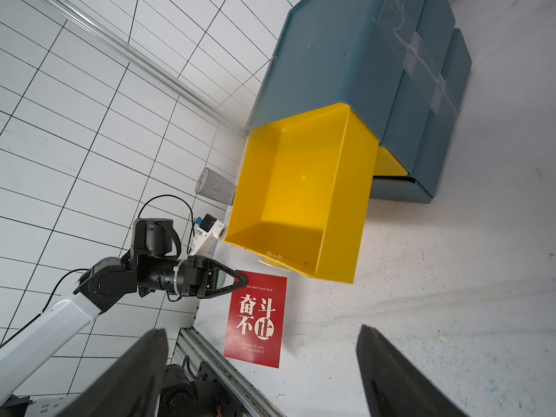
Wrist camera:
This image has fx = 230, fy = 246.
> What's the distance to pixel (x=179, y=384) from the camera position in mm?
Approximately 449 mm.
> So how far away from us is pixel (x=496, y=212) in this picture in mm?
Approximately 297 mm.
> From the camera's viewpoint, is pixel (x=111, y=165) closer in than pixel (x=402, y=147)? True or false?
False.
